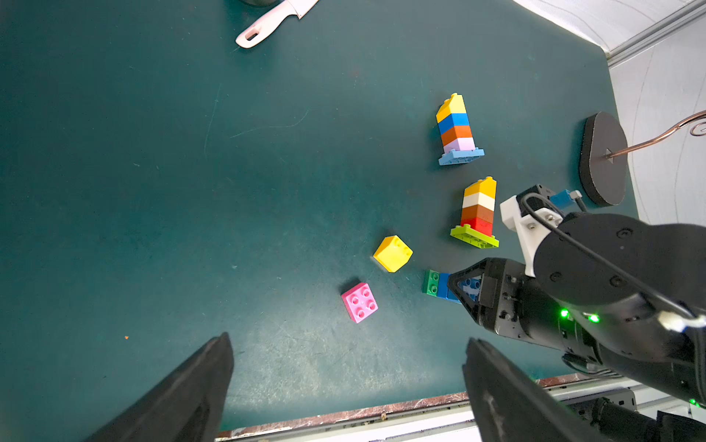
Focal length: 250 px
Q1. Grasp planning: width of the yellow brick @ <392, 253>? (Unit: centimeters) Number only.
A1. 3.8

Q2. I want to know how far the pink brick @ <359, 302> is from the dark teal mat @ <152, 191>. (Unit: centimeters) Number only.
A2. 24.5

